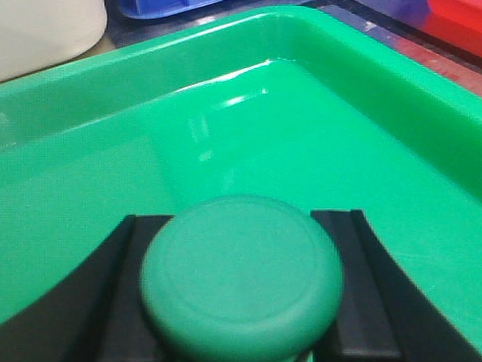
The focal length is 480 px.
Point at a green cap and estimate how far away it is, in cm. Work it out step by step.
Pixel: (241, 279)
Opposite edges: (173, 346), (311, 217)
Apparent size = sqrt((311 - 173)**2 + (346 - 217)**2) = 189 px
Real size ~ 3.5 cm
Depth = focal length * real size / apparent size = 480 * 3.5 / 189 = 8.9 cm
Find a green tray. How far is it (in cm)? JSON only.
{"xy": [264, 113], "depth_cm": 27.0}
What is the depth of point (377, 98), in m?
0.248
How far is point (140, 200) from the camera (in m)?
0.227
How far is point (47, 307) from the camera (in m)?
0.078
